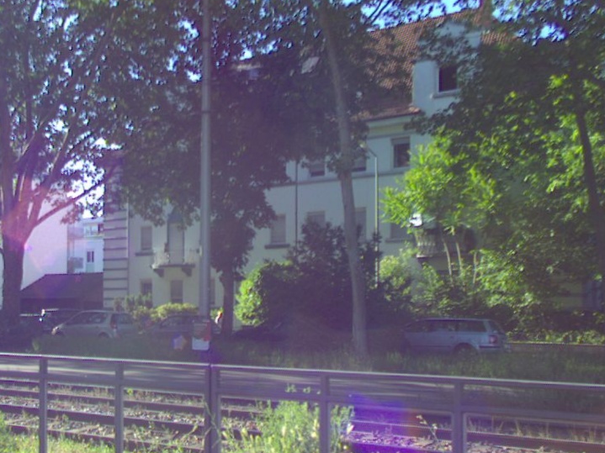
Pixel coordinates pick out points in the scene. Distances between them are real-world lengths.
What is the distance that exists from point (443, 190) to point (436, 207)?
10.5 ft

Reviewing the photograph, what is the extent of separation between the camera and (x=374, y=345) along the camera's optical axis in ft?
80.5

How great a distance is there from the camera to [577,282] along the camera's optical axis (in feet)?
131

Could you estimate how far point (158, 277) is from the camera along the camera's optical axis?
1968 inches

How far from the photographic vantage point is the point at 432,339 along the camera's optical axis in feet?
92.3

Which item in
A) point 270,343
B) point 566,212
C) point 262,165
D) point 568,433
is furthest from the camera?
point 566,212

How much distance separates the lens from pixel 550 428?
436 inches

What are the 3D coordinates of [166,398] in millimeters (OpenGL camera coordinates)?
(-2214, -2767, -13642)

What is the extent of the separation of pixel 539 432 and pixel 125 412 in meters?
5.27

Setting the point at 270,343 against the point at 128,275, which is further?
the point at 128,275

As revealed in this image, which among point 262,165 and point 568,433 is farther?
point 262,165

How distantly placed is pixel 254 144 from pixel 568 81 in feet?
38.6

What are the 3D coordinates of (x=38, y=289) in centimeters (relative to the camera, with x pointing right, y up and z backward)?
(-1782, -406, -5509)

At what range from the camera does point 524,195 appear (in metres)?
41.2

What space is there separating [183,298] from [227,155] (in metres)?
21.1

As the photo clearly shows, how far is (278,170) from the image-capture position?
31.4 m

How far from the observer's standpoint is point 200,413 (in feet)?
38.4

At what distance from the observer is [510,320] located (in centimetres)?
3810

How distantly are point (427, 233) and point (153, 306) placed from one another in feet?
52.7

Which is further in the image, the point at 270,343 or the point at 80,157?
the point at 80,157

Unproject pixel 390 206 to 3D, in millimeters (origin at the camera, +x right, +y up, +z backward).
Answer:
(3780, 873, -40651)

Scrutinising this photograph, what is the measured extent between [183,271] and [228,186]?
65.6ft

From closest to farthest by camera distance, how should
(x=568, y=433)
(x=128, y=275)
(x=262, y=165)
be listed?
1. (x=568, y=433)
2. (x=262, y=165)
3. (x=128, y=275)
